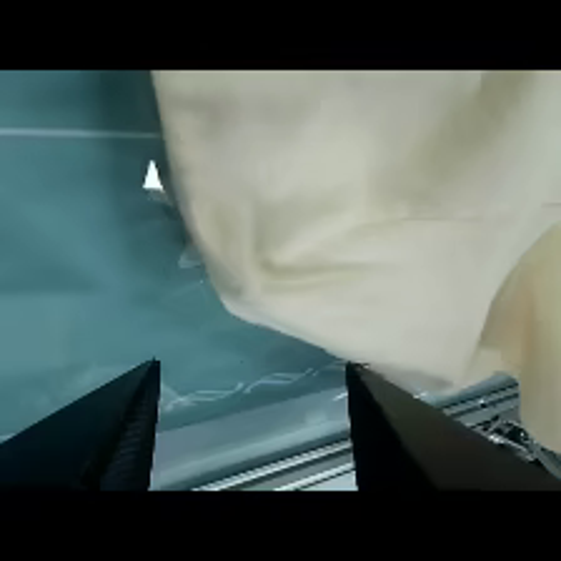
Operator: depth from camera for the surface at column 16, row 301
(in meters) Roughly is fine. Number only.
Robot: 0.17
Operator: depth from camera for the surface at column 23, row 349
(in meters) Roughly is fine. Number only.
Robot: 0.18
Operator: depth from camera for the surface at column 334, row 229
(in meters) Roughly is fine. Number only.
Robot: 0.21
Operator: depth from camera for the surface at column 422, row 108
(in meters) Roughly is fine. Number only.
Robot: 0.19
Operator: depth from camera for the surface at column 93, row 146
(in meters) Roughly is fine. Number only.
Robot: 0.14
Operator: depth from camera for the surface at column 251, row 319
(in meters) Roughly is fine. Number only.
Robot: 0.22
